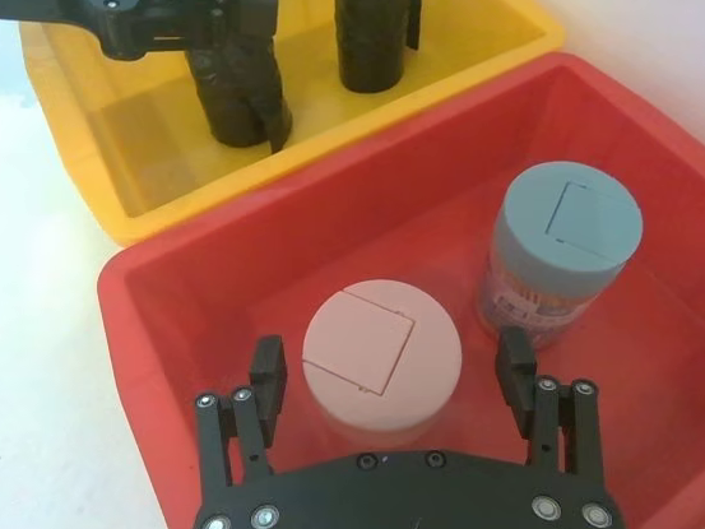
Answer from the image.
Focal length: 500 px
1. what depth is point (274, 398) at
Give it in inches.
6.1 inches.
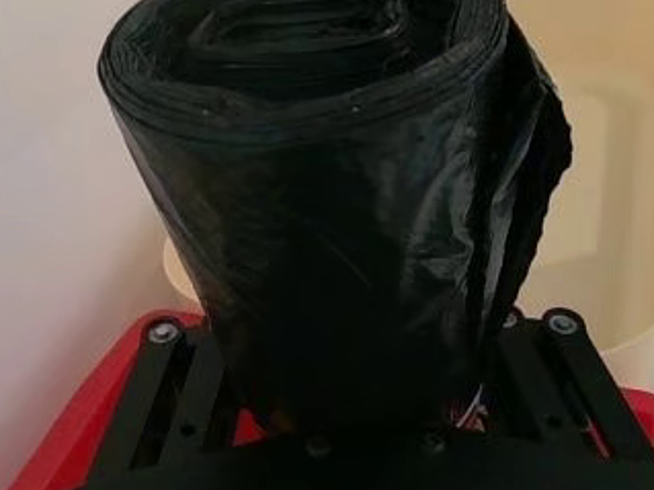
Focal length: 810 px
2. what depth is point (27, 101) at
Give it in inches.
14.2 inches.
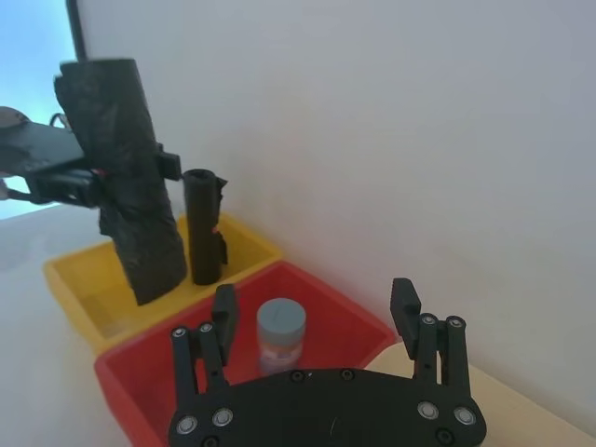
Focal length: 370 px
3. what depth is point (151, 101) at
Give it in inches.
27.3 inches.
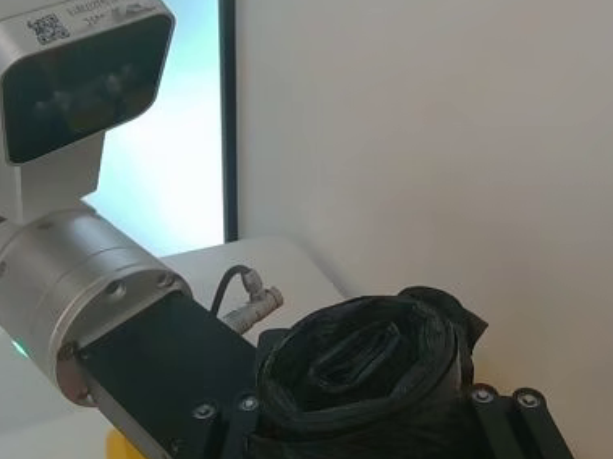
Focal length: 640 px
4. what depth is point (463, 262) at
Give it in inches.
18.5 inches.
